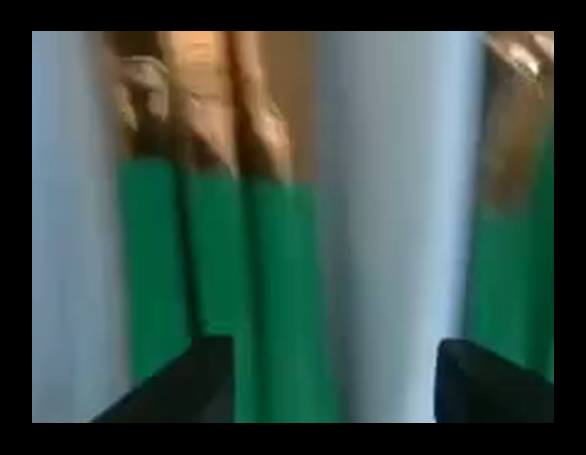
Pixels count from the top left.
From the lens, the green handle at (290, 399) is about 13.1 cm away.
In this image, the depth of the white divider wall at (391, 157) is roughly 11.9 cm.
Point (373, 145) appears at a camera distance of 12.0 cm.
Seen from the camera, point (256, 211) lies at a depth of 12.5 cm.
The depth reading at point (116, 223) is 12.8 cm.
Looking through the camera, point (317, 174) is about 12.5 cm away.
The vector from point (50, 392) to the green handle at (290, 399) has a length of 4.0 cm.
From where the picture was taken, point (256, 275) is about 12.8 cm away.
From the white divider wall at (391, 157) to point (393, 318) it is 2.6 cm.
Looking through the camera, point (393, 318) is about 12.6 cm away.
